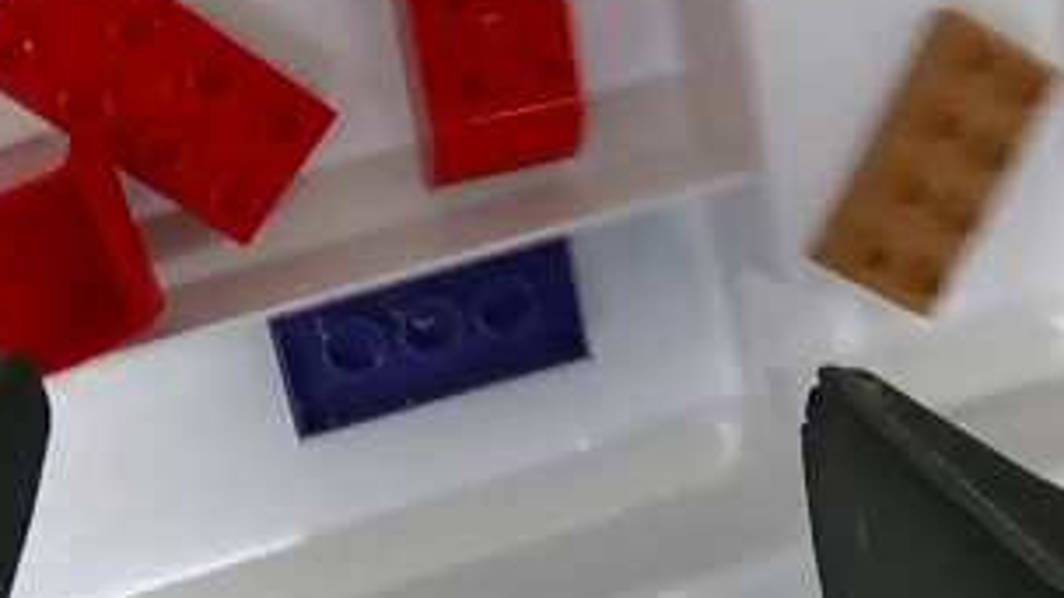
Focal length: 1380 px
Would the orange-brown brick at (x=932, y=173) have to shift to the right or to the left to be centred horizontally in the shot?
Answer:
Left
In comparison with the red lego at (x=78, y=36), is the orange-brown brick at (x=932, y=173) positioned left or right in the photo?
Answer:
Right
Is the orange-brown brick at (x=932, y=173) narrow enough for a parallel gripper with a 70 mm stroke? Return a boolean.
Answer:
True
From the red lego at (x=78, y=36), which vertical direction in the image leads to the orange-brown brick at (x=932, y=173)? Say up or down.
Answer:
Down
